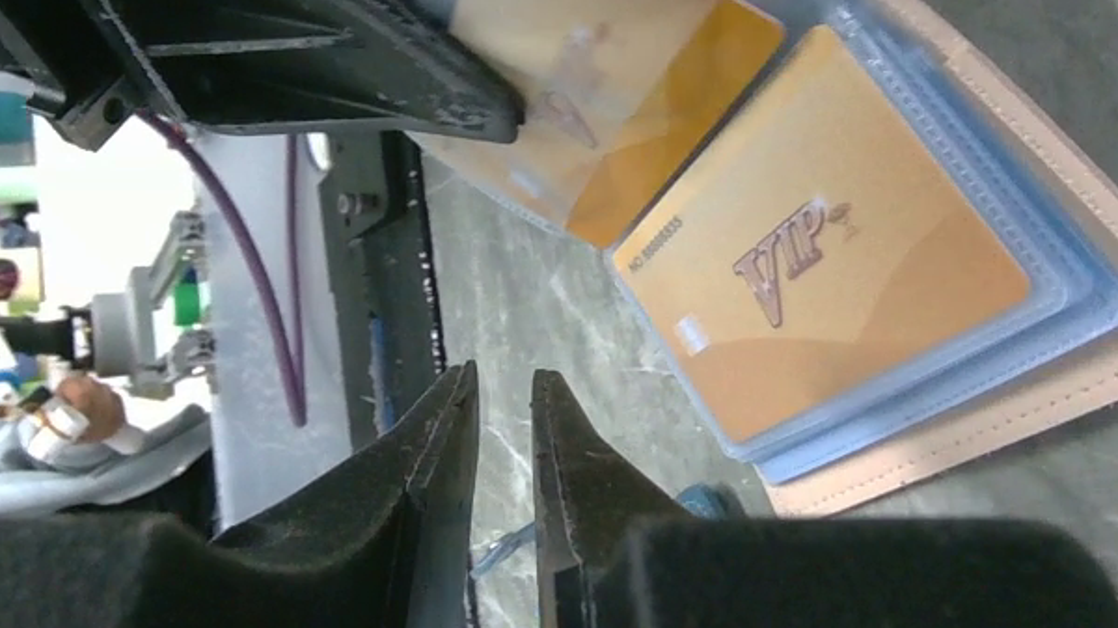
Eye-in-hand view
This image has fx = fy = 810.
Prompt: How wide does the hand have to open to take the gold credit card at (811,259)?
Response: I'd estimate 54 mm.

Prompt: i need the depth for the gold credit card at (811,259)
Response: I'd estimate 152 mm.

